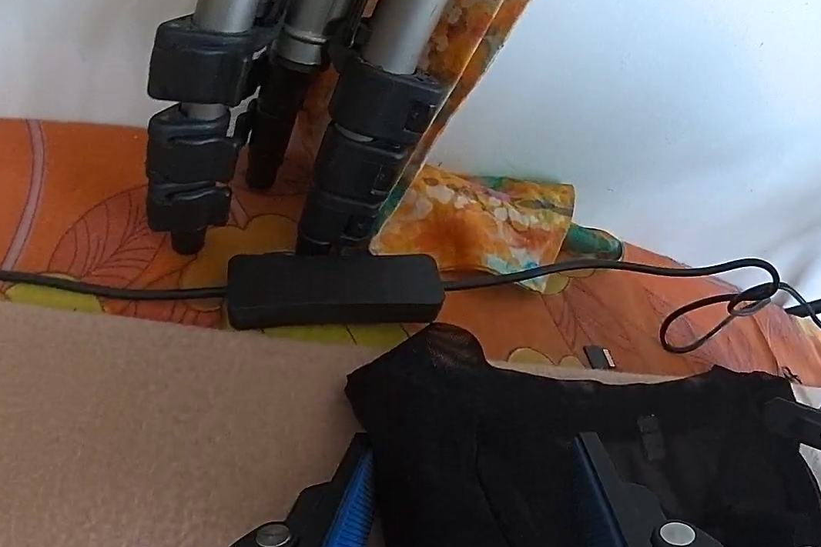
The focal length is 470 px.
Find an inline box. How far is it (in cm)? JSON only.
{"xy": [333, 291], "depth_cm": 13.3}
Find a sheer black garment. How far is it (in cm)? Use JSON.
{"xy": [517, 503], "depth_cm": 11.2}
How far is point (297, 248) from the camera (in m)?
0.14
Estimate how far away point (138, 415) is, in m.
0.09
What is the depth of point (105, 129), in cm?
13.8
